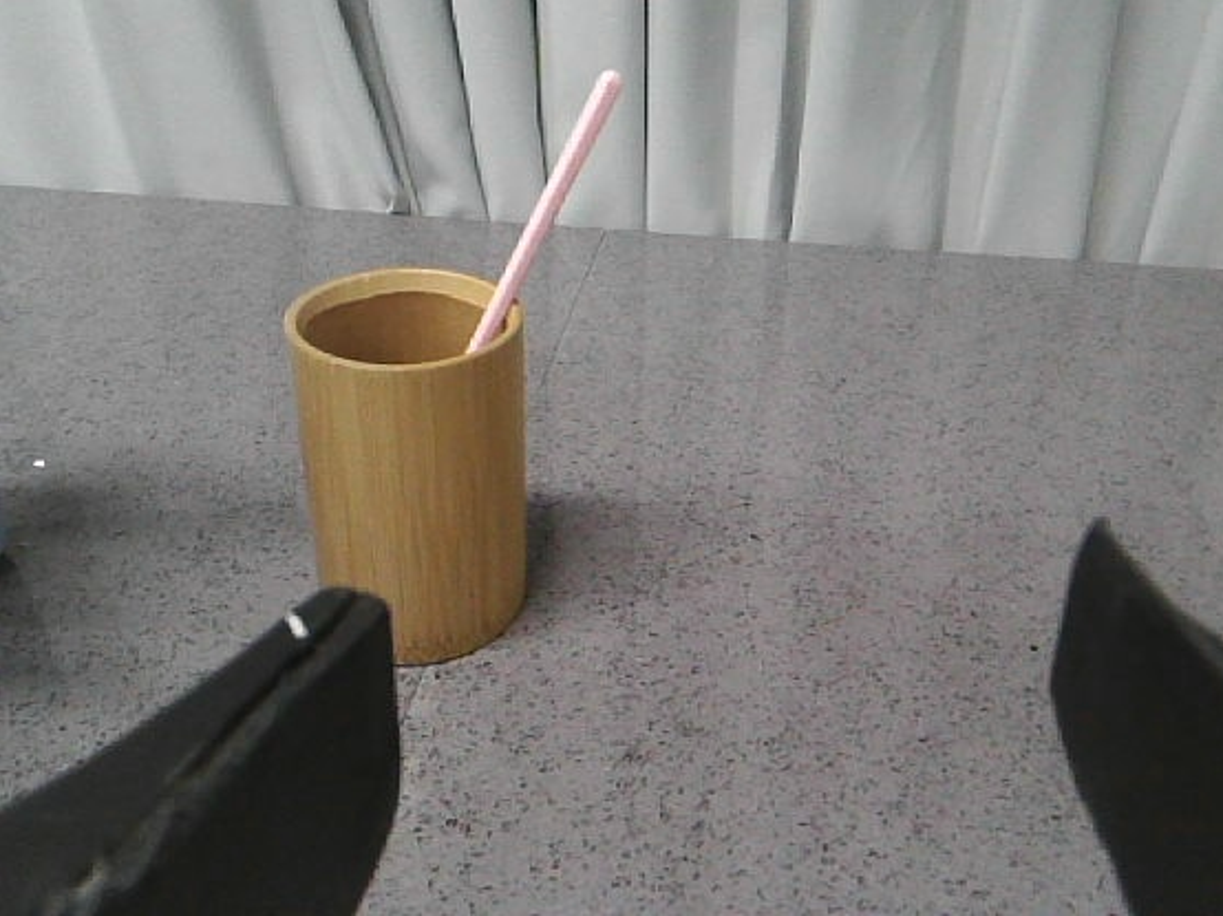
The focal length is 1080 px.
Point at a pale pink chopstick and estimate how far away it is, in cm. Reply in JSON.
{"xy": [608, 87], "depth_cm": 37.4}
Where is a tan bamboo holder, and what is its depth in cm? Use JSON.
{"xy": [411, 420], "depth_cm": 36.7}
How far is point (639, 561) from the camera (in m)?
0.48
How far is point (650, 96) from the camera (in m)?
0.77
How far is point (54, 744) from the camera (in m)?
0.38
